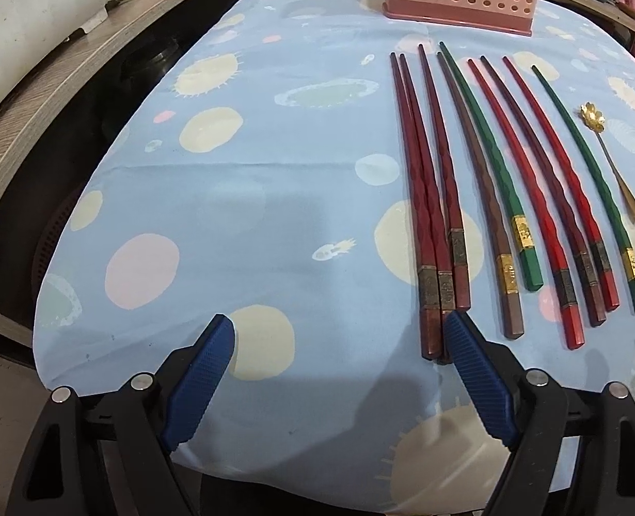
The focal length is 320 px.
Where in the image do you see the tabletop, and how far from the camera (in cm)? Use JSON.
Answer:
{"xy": [259, 161], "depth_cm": 18.2}

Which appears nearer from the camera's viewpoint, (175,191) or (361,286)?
(361,286)

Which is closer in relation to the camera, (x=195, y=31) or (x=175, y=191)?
(x=175, y=191)

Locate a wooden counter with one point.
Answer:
[52, 98]

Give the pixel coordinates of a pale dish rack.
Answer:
(1, 21)

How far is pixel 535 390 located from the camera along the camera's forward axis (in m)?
0.06

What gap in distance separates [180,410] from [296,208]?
0.12m

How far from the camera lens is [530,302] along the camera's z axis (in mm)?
125

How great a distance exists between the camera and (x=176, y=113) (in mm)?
219

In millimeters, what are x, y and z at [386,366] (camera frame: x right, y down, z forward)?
(27, 45, 122)

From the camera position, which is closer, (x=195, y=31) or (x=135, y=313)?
(x=135, y=313)

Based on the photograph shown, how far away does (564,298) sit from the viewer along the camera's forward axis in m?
0.12

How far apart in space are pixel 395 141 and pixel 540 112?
12.6cm

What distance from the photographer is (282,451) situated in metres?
0.11

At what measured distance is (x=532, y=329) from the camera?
0.12 metres

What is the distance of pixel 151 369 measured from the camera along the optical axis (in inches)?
5.09

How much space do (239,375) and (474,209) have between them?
140mm

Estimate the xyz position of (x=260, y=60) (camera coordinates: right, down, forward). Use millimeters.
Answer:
(-54, -175, 242)

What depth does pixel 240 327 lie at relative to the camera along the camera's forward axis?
0.14 metres

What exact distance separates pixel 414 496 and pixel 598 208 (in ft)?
0.63
